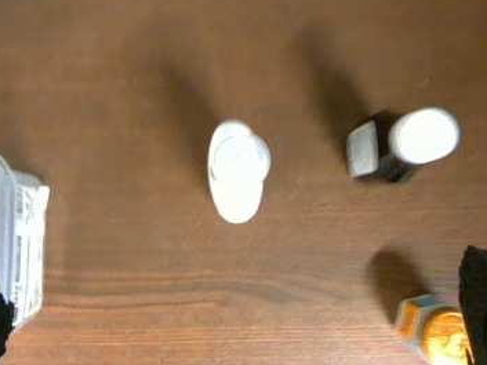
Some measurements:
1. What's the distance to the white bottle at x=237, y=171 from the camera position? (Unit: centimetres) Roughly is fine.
Approximately 23 cm.
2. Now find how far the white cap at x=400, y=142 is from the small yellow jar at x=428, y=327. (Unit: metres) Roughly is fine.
About 0.13 m apart.
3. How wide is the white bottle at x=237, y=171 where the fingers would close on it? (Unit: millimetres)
It measures about 33 mm.
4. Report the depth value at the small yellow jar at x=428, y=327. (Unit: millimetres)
Its depth is about 295 mm.
